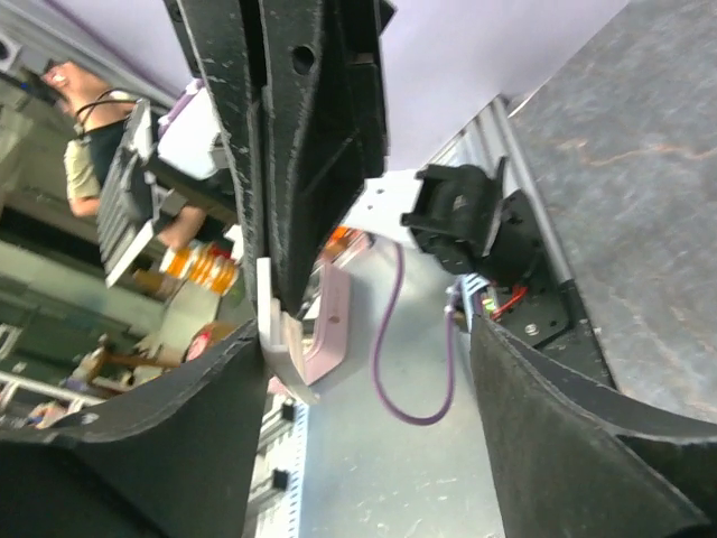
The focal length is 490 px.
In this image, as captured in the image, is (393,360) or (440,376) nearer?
(440,376)

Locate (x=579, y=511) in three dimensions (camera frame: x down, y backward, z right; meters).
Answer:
(0.035, -0.069, 0.032)

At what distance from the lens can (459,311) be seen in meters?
0.565

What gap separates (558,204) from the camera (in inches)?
19.96

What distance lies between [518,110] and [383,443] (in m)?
0.470

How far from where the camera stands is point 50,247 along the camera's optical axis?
171.26 inches

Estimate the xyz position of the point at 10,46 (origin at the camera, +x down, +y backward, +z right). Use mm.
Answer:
(-286, -634, -447)

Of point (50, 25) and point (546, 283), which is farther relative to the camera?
point (50, 25)

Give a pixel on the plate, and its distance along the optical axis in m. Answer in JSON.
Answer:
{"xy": [278, 325], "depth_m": 0.146}

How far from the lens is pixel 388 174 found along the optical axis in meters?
0.446

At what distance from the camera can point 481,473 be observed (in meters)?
0.442

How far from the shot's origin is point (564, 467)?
7.5cm

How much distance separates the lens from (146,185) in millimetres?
661

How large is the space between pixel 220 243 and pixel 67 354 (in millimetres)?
3458

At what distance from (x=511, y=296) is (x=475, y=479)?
17.9 cm

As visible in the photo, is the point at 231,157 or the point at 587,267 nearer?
the point at 231,157

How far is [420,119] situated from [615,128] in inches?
12.12

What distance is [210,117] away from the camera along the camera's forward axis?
40.5 centimetres
